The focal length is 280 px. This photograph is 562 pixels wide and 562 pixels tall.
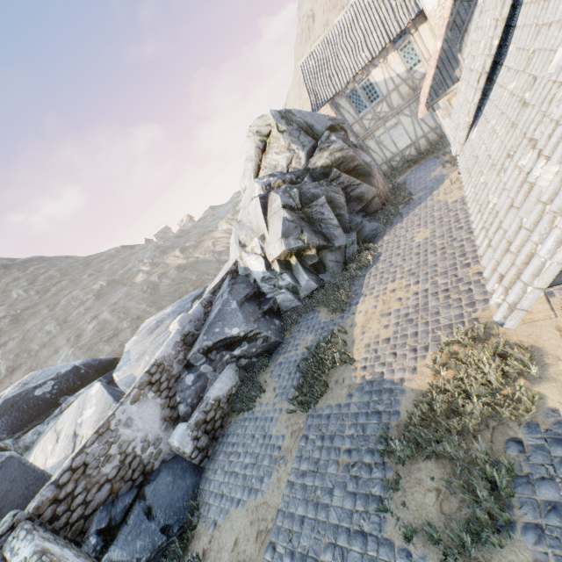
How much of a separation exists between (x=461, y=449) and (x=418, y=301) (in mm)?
3869

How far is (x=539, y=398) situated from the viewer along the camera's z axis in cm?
410

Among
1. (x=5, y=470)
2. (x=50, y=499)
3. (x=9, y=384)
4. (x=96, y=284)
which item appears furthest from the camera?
(x=96, y=284)

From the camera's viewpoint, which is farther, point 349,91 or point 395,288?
point 349,91

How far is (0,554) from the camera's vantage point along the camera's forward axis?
554cm

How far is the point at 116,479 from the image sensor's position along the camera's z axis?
736 centimetres

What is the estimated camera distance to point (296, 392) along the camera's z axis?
798 centimetres

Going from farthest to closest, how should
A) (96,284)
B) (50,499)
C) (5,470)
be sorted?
(96,284) → (5,470) → (50,499)

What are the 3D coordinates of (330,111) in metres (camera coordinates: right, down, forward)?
(5.36, -18.36, 30.36)

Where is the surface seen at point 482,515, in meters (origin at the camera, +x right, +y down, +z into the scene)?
(2.50, 2.90, 3.49)

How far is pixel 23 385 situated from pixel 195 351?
1165 cm

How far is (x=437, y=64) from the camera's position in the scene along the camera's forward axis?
9141 mm

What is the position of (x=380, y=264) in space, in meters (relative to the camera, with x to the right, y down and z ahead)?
(3.63, -0.59, 10.23)

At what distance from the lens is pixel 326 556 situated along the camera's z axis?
4449 mm

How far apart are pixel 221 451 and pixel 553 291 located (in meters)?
8.87

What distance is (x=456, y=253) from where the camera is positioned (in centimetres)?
787

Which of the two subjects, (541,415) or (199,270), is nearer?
(541,415)

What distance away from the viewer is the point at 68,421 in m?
11.1

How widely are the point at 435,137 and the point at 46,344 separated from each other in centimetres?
5795

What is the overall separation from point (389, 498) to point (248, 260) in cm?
1020

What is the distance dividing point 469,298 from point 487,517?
4207 mm

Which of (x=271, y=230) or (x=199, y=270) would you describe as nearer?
(x=271, y=230)

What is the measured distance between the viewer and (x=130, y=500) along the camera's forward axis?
7188 millimetres
